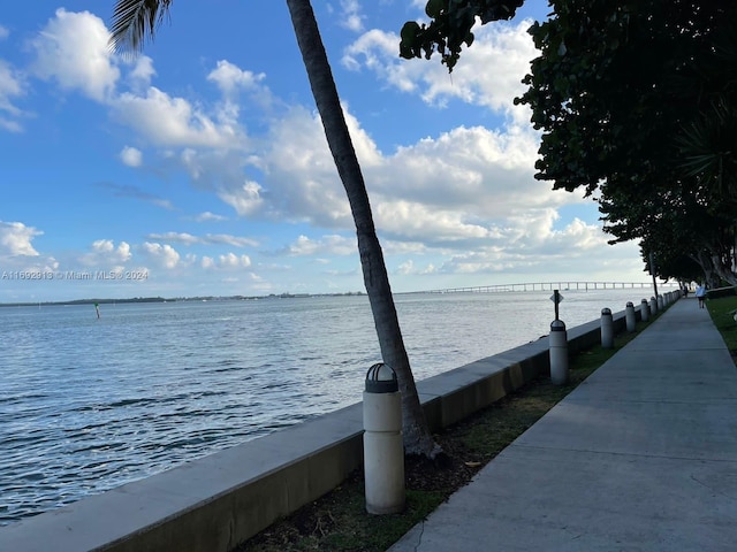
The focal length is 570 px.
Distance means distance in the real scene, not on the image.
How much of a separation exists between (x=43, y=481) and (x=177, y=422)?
364 cm

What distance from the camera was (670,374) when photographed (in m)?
10.2

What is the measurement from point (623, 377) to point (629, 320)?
12002 millimetres

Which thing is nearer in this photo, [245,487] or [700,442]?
[245,487]

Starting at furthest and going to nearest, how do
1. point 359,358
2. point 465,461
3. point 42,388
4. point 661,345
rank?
point 359,358 > point 42,388 > point 661,345 > point 465,461

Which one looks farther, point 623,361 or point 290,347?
point 290,347

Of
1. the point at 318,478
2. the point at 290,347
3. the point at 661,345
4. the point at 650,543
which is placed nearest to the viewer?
the point at 650,543

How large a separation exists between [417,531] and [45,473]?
7.03 m

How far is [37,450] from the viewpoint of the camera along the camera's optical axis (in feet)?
33.0

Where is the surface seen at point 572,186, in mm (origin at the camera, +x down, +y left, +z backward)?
(-1759, -4030, -11336)

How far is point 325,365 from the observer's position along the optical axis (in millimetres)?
20812

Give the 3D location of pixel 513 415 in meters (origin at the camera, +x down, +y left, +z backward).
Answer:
(1.86, -1.92, -7.63)

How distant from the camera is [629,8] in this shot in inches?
225

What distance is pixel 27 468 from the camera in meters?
8.91

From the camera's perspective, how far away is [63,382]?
19.4 m

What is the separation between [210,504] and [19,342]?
49.1 metres

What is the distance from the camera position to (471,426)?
7.04 metres

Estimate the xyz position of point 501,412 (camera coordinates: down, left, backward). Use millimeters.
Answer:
(1863, -1816, -7852)

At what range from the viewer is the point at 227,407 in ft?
42.9

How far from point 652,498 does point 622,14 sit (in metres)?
5.20

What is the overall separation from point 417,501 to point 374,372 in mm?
1126

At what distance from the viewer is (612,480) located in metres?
4.83

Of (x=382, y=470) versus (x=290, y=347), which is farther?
(x=290, y=347)
